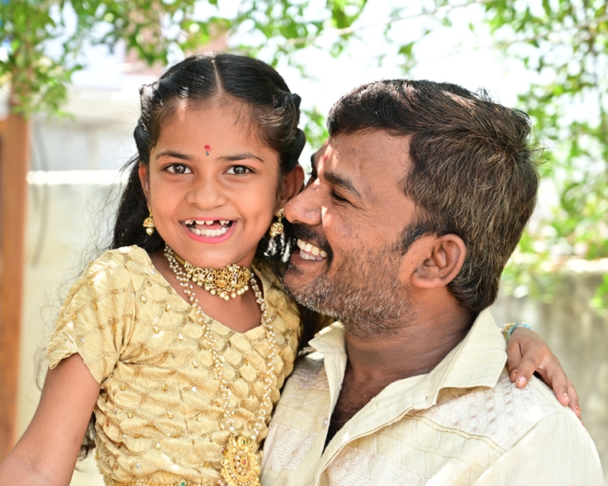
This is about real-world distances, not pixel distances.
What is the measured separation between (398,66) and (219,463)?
2.60 m

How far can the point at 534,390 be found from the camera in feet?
6.95

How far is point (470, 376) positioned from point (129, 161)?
1588 mm

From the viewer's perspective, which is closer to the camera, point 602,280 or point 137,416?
point 137,416

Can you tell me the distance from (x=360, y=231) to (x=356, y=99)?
1.56ft

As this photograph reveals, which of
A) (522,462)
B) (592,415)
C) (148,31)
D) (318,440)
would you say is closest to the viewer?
(522,462)

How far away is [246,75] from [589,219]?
11.1 ft

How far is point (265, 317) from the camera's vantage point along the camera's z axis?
2578 mm

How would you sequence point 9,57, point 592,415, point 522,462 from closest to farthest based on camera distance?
point 522,462, point 9,57, point 592,415

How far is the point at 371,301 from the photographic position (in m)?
2.45

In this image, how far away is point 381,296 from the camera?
246 centimetres

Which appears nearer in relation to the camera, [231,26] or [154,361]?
[154,361]

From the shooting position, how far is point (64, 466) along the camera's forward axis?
1.97 metres

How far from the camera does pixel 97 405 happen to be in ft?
7.28

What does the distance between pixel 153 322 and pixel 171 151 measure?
58 centimetres

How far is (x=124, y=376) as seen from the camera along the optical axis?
2.18 m

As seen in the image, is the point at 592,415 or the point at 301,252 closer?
the point at 301,252

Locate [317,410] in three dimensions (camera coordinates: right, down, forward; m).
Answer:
(0.05, 0.59, 2.45)

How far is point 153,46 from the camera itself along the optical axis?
382 centimetres

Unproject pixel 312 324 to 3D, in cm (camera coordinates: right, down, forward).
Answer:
(3, 33, 281)

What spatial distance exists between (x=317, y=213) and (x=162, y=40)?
6.32ft

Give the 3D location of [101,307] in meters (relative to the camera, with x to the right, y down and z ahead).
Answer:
(-0.61, 0.20, 2.10)

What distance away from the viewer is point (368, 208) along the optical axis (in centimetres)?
242
